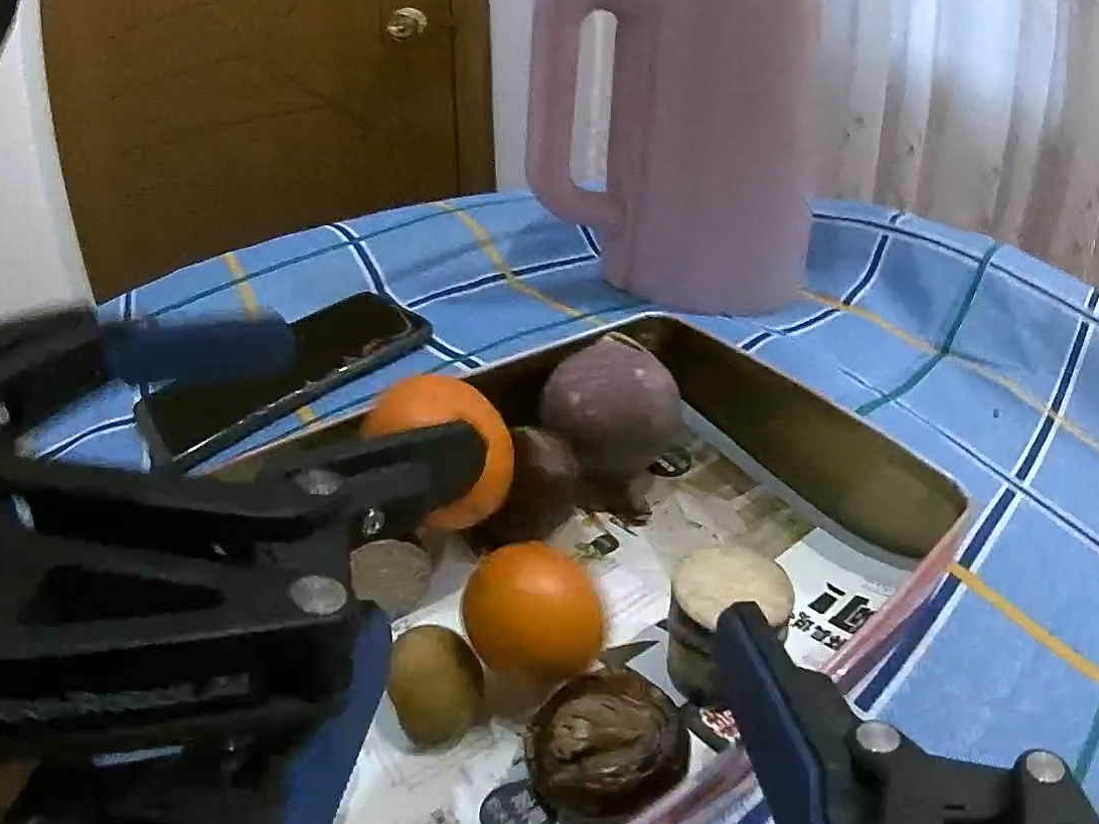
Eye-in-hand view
Q1. The orange fruit at x=533, y=618 — how wide is it in reality?
A1. roughly 0.036 m

Q2. Pick the nearer of the orange fruit at x=533, y=618 and the black phone at x=187, y=423.
A2. the orange fruit

Q3. The small round tan-brown fruit at x=433, y=677 to the orange fruit at x=533, y=618, how far?
A3. roughly 0.029 m

